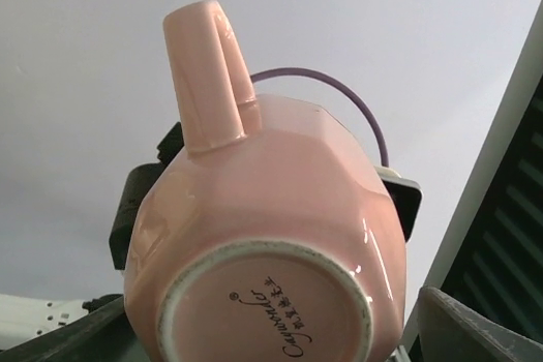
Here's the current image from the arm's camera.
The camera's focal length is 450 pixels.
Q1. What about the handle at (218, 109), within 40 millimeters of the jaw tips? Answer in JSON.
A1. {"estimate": false}

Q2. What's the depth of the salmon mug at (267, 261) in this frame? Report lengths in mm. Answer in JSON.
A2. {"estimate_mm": 88}

